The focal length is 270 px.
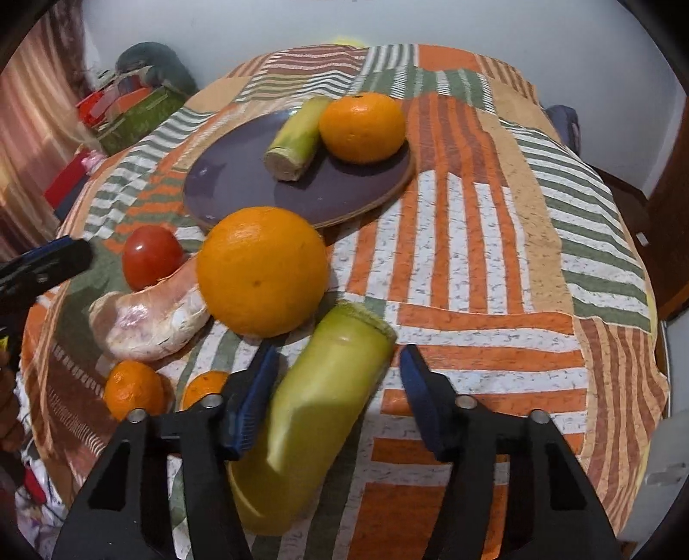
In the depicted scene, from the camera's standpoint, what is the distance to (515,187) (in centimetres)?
17.0

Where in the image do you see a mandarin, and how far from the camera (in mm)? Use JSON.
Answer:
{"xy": [362, 126], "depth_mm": 160}

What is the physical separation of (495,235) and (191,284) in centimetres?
19.0

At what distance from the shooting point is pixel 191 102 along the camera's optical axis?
0.343m

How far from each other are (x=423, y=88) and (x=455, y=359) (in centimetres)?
35.2

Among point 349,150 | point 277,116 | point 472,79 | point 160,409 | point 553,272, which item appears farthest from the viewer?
point 472,79

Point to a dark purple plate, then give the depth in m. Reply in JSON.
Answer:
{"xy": [241, 180], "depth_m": 0.205}

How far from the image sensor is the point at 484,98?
10.22 inches

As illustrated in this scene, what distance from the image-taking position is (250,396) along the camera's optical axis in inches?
3.18

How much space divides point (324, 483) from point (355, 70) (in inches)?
21.04

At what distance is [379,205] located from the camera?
0.167m

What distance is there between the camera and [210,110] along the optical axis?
339mm

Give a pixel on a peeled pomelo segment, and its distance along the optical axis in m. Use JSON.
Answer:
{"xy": [151, 316], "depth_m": 0.122}

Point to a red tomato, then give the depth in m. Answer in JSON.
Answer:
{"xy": [151, 256], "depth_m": 0.135}

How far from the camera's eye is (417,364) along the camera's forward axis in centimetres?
9.6

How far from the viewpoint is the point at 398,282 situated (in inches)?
5.74

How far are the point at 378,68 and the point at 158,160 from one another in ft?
1.267

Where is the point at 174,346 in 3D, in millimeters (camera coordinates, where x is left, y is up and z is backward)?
(91, -34, -126)

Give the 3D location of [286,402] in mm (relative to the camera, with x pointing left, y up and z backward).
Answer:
(19, -44, -92)

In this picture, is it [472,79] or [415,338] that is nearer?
[415,338]

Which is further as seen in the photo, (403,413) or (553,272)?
(553,272)
